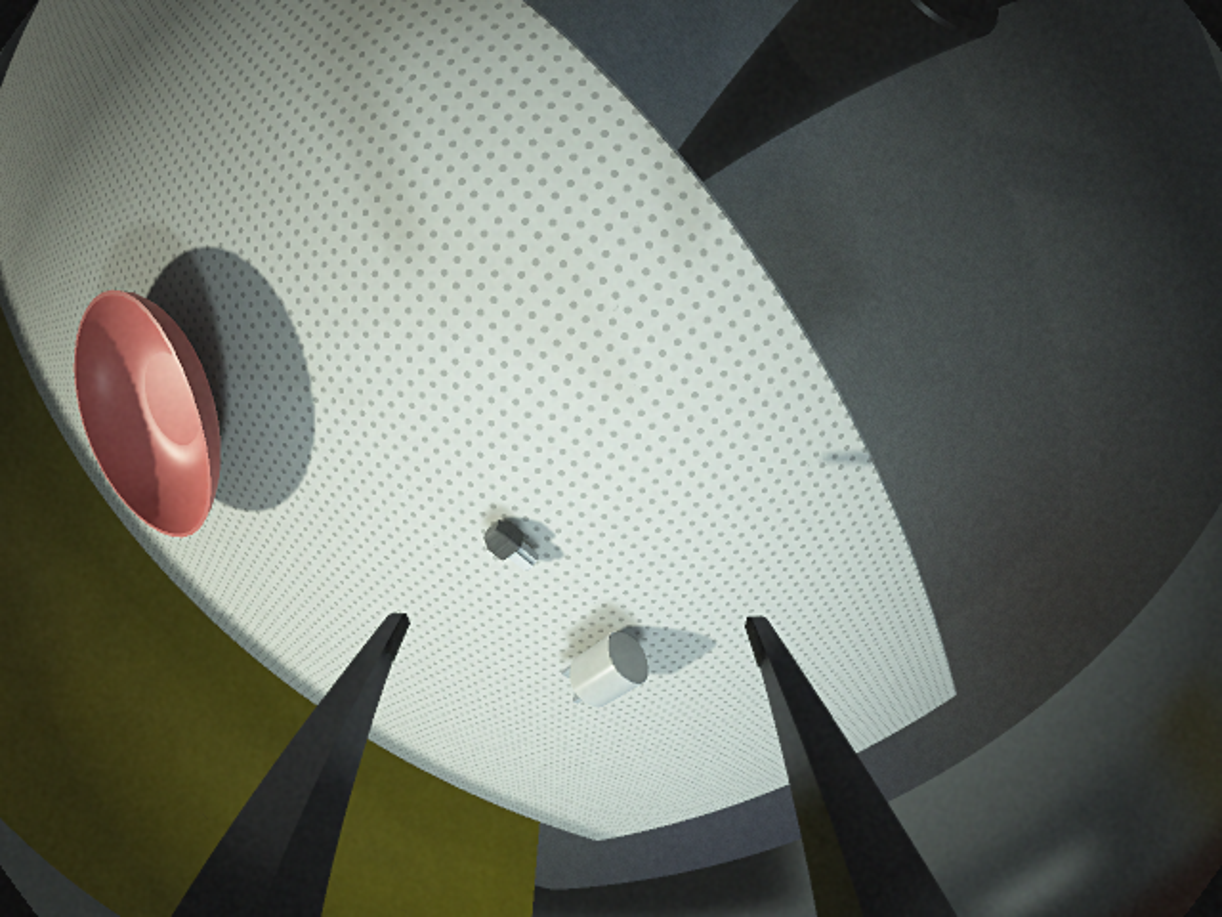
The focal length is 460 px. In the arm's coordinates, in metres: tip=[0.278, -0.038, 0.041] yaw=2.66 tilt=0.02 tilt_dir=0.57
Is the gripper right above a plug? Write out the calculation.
Plug: pixel (510, 545)
Where the gripper would land: (588, 454)
Gap right in the image ~ -0.044 m
Gap up in the image ~ -0.049 m
Image right, in the arm's axes = (cos(yaw), sin(yaw)) = (cos(2.66), sin(2.66)) = (-0.886, 0.463)
Image up, in the arm's axes = (-sin(yaw), cos(yaw)) = (-0.463, -0.886)
Move = gap right * image right + gap up * image up = -0.044 * (-0.886, 0.463) + (-0.049) * (-0.463, -0.886) = (0.062, 0.023) m
Goal = tip + move = (0.278, -0.038) + (0.062, 0.023) = (0.340, -0.015) m
Length of the move = sqrt(0.062**2 + 0.023**2) = 0.066 m
Lined up (within 0.02 m)? 0.066 >= 0.02, so no
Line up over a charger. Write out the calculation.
Charger: pixel (608, 669)
Where the gripper would land: (588, 454)
Gap right in the image ~ 0.011 m
Gap up in the image ~ -0.134 m
Image right, in the arm's axes = (cos(yaw), sin(yaw)) = (cos(2.66), sin(2.66)) = (-0.886, 0.463)
Image up, in the arm's axes = (-sin(yaw), cos(yaw)) = (-0.463, -0.886)
Move = gap right * image right + gap up * image up = 0.011 * (-0.886, 0.463) + (-0.134) * (-0.463, -0.886) = (0.052, 0.124) m
Goal = tip + move = (0.278, -0.038) + (0.052, 0.124) = (0.330, 0.086) m
Length of the move = sqrt(0.052**2 + 0.124**2) = 0.134 m
Lined up before moving (within 0.02 m)? 0.134 >= 0.02, so no
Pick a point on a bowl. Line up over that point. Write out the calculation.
Bowl: pixel (147, 411)
Where the gripper would land: (588, 454)
Gap right in the image ~ -0.342 m
Gap up in the image ~ 0.038 m
Image right, in the arm's axes = (cos(yaw), sin(yaw)) = (cos(2.66), sin(2.66)) = (-0.886, 0.463)
Image up, in the arm's axes = (-sin(yaw), cos(yaw)) = (-0.463, -0.886)
Move = gap right * image right + gap up * image up = -0.342 * (-0.886, 0.463) + 0.038 * (-0.463, -0.886) = (0.285, -0.192) m
Goal = tip + move = (0.278, -0.038) + (0.285, -0.192) = (0.563, -0.230) m
Length of the move = sqrt(0.285**2 + (-0.192)**2) = 0.344 m
Lined up before moving (within 0.02 m)? 0.344 >= 0.02, so no
